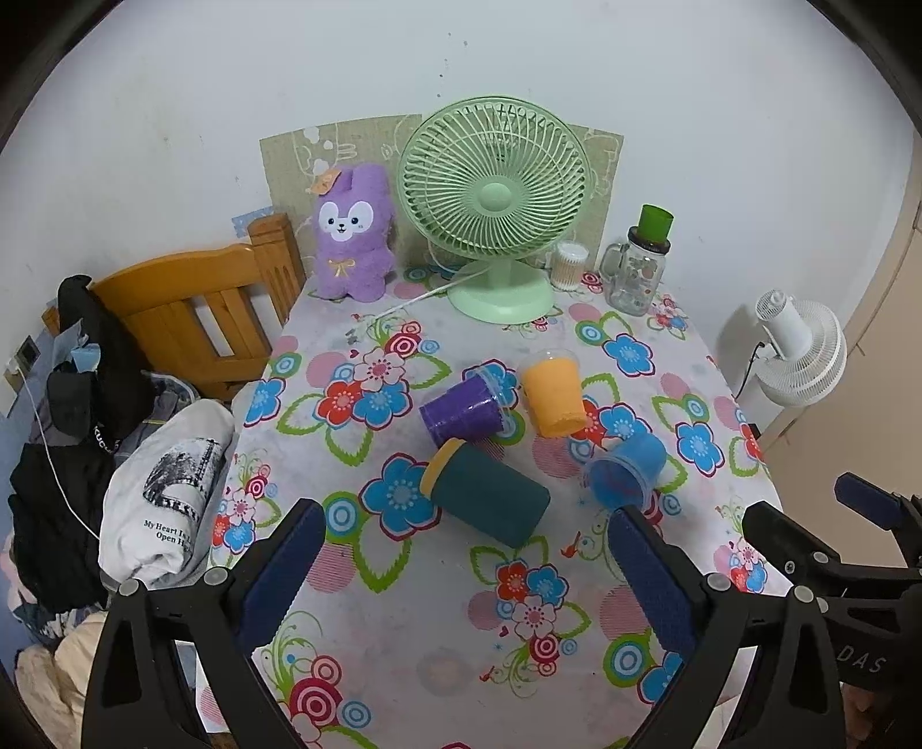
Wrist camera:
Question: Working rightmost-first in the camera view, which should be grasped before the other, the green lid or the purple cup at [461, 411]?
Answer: The green lid.

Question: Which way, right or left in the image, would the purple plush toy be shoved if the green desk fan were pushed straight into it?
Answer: Left.

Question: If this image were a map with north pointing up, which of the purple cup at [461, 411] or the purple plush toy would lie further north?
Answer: The purple plush toy.

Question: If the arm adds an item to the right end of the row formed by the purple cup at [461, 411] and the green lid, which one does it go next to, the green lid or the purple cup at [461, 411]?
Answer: The green lid.

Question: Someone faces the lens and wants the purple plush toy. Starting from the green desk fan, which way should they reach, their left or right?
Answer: Right.

